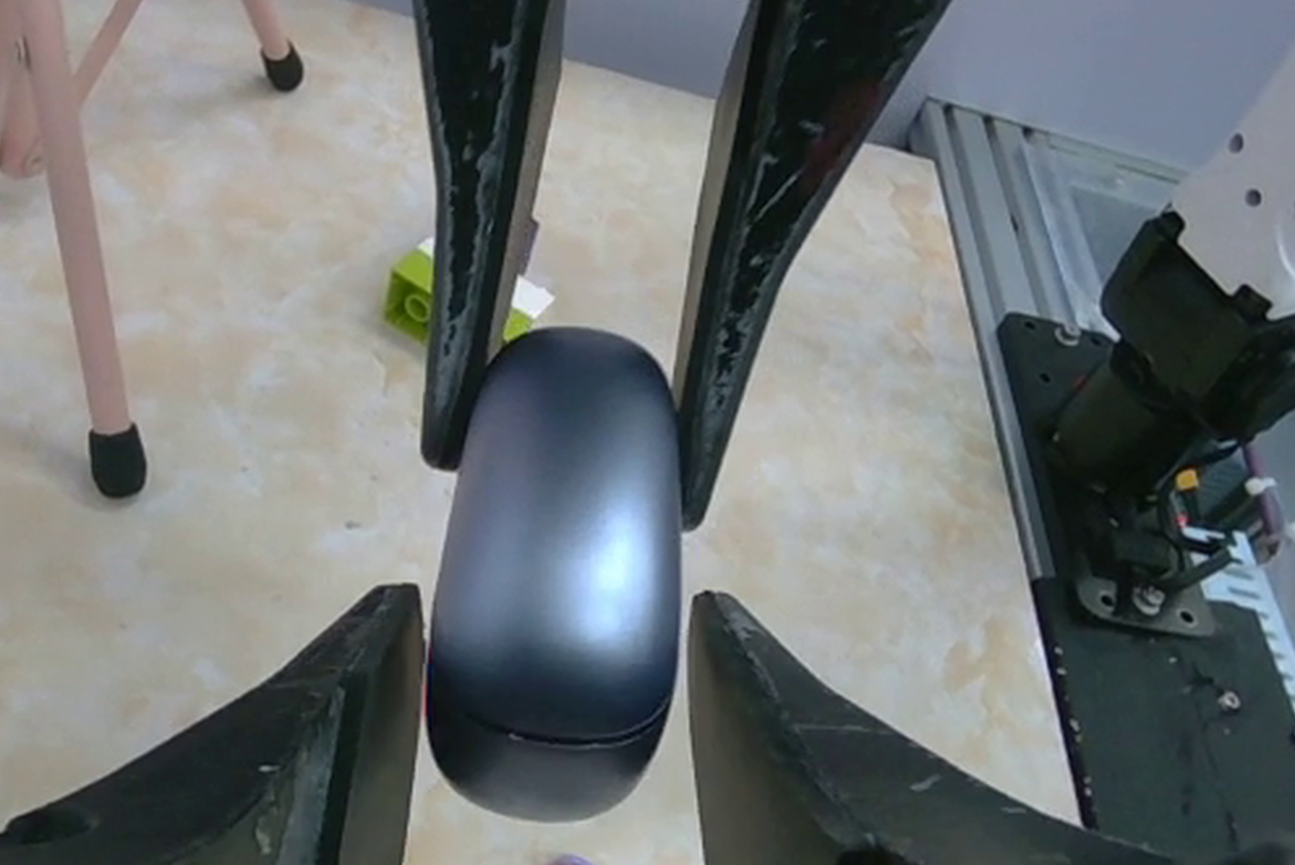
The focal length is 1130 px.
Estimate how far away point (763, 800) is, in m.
0.087
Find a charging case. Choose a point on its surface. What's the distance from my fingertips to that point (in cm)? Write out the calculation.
Where the fingertips would meet: at (545, 622), depth: about 14.9 cm
Charging case: at (557, 568), depth: about 11.8 cm
Forward = object depth - fingertip depth = 11.8 - 14.9 = -3.1 cm
Right of the fingertips: about 0.1 cm
Down from the fingertips: about -1.0 cm
Distance = sqrt(forward^2 + right^2 + down^2) = sqrt((-3.1)^2 + 0.1^2 + (-1.0)^2) = 3.3 cm
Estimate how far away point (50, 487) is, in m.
0.423
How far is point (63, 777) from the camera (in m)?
0.359
